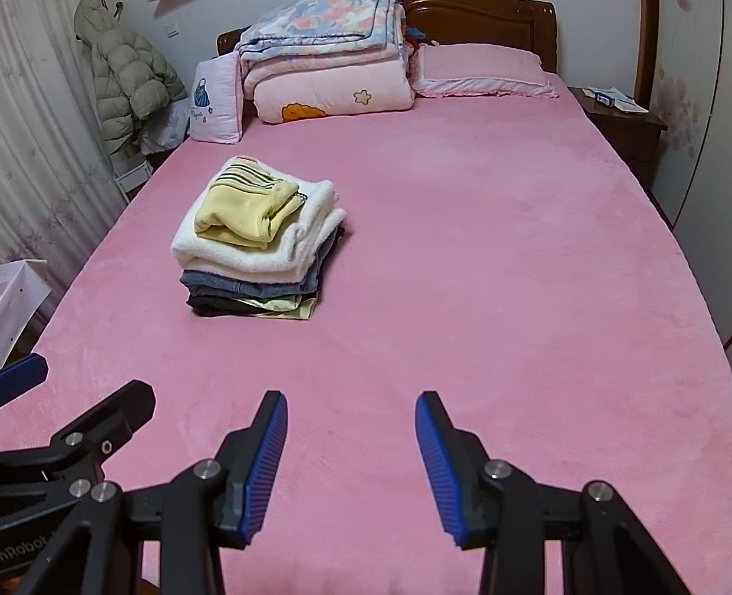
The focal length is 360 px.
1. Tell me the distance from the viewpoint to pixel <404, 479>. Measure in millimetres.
435
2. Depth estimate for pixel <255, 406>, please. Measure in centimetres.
54.0
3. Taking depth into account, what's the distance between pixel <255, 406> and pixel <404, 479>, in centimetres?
26.1
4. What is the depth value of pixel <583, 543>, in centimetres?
6.2
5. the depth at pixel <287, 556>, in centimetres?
37.4
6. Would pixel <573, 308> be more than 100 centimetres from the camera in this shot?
Nope.
